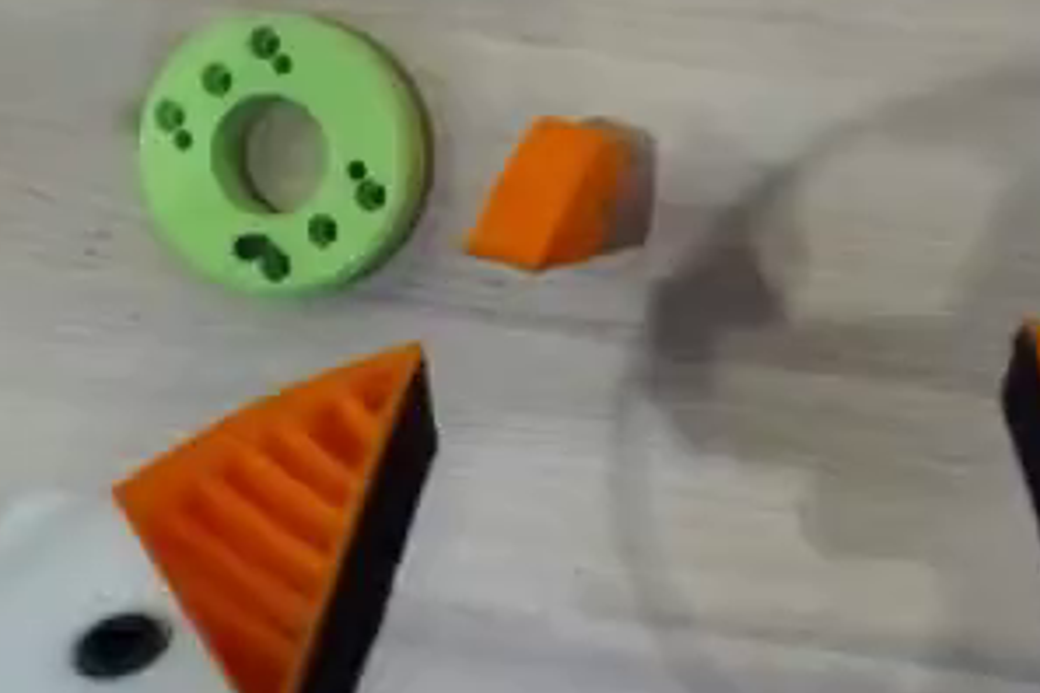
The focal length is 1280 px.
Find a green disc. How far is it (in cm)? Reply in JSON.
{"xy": [302, 61], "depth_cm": 39.6}
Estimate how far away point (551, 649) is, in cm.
42.1
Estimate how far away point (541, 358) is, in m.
0.41
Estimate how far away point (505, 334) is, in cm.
41.5
